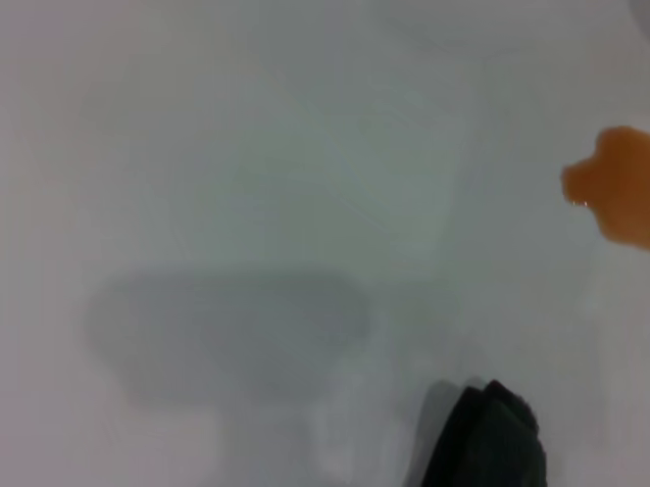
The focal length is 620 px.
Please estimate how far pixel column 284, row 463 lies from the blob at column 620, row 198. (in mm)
171 mm

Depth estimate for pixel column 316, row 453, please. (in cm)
22.5 cm

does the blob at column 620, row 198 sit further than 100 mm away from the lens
Yes

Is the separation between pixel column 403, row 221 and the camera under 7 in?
No

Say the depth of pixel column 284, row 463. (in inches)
8.8 in

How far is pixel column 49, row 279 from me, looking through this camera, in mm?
241 mm

